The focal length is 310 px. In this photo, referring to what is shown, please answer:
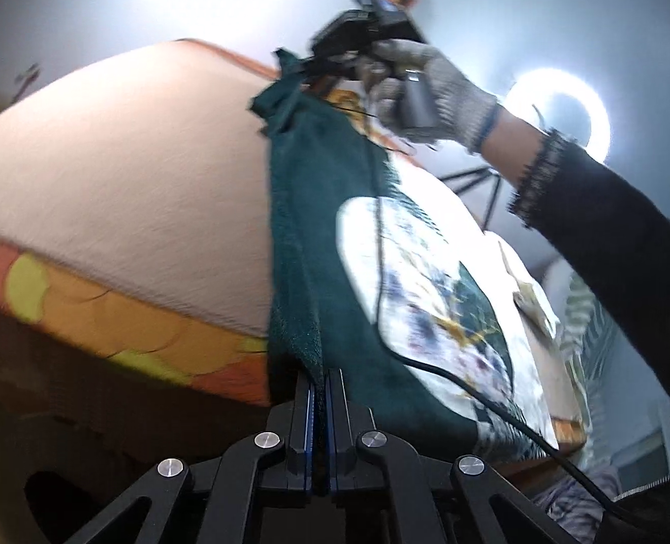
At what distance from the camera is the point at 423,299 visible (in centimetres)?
27.2

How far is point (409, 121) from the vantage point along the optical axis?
22.8 cm

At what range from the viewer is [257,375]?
0.454 ft

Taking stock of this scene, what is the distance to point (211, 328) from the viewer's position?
0.138m

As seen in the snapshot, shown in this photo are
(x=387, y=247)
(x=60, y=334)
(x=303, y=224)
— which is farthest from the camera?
(x=387, y=247)

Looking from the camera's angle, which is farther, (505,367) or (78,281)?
(505,367)

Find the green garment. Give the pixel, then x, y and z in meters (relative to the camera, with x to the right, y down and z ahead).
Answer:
[326, 275], at (-0.006, 0.002, 0.210)

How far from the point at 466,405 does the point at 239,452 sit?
0.211 m

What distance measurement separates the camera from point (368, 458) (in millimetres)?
70

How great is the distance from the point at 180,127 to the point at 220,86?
0.500 ft

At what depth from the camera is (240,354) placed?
13.9cm

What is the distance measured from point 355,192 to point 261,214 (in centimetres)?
13.6

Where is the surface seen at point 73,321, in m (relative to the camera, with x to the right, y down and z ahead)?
(-0.110, 0.019, 0.096)

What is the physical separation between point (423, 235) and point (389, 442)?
0.324 m

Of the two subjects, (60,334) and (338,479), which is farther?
(60,334)

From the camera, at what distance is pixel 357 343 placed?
7.44 inches

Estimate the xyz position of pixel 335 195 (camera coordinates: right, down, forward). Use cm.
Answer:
(0.1, -7.2, 28.7)

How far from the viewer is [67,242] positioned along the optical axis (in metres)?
0.111
